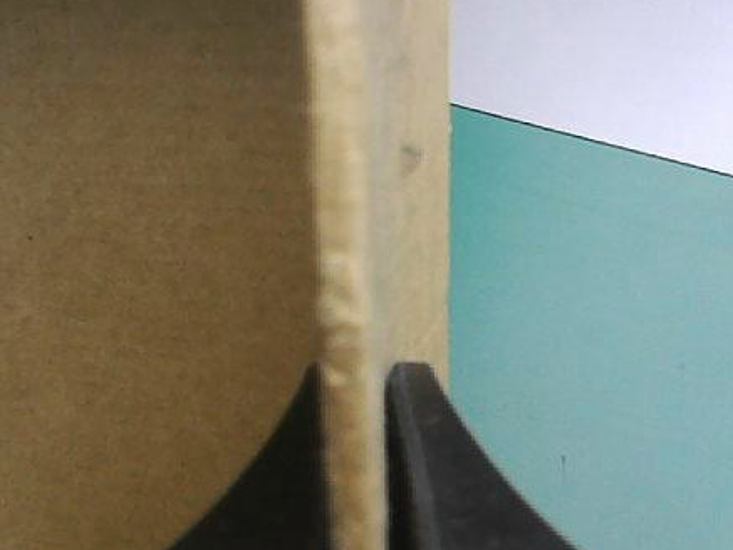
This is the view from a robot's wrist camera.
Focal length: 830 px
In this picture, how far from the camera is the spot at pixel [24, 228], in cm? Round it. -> 18 centimeters.
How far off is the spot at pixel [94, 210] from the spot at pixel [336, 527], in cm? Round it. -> Just about 11 centimeters.
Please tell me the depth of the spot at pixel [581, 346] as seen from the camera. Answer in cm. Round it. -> 50 centimeters from the camera.
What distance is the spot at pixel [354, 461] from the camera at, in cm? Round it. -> I'd say 10 centimeters.
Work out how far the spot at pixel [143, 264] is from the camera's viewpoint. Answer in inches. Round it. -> About 7 inches.
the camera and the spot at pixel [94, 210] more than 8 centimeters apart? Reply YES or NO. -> YES.
